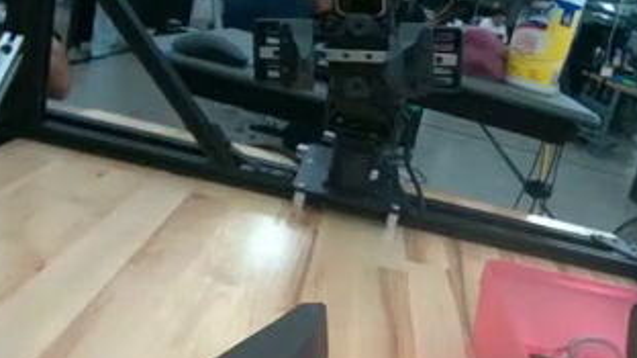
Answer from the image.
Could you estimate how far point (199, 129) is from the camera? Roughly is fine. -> 30 in.
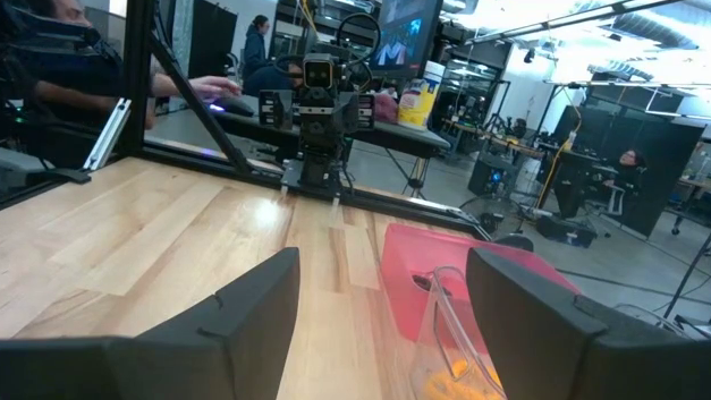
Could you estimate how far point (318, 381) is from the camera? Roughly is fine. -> 12 in.
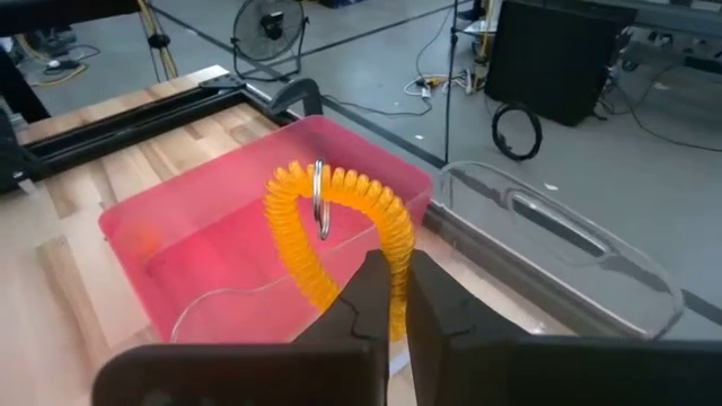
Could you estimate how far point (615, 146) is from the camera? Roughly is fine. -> 76 in.
